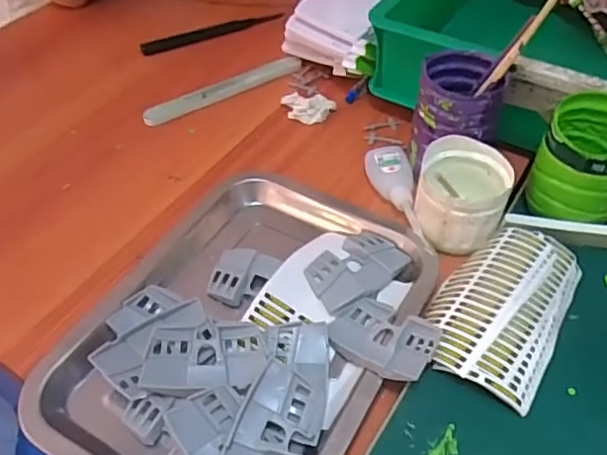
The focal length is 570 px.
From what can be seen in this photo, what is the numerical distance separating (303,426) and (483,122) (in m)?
0.249

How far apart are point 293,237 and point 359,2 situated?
24.9cm

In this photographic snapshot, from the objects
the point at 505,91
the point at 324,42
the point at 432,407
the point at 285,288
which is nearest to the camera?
the point at 432,407

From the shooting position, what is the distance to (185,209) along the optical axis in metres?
0.457

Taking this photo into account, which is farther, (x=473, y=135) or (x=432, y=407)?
(x=473, y=135)

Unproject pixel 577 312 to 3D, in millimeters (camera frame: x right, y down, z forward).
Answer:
(180, 55, 376)

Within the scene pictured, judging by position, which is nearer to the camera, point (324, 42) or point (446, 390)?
point (446, 390)

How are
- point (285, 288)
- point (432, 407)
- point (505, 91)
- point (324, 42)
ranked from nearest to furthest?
point (432, 407) → point (285, 288) → point (505, 91) → point (324, 42)

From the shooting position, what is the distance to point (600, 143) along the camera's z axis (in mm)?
425

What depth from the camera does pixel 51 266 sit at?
1.349ft

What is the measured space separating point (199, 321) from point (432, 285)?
159mm

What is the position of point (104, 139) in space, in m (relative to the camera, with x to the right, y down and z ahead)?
(-0.180, -0.079, 0.519)

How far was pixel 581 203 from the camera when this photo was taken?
1.325 ft

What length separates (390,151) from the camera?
1.565ft

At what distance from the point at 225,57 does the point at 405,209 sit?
0.968 ft

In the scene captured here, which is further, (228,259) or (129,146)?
(129,146)

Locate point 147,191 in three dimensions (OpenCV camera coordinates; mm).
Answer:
(-128, -30, 472)

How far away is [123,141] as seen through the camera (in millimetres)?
515

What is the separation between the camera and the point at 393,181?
0.458 meters

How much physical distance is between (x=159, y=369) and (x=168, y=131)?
252 mm

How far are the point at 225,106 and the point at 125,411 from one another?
1.000 feet

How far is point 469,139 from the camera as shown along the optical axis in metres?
0.419

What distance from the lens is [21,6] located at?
0.838 metres
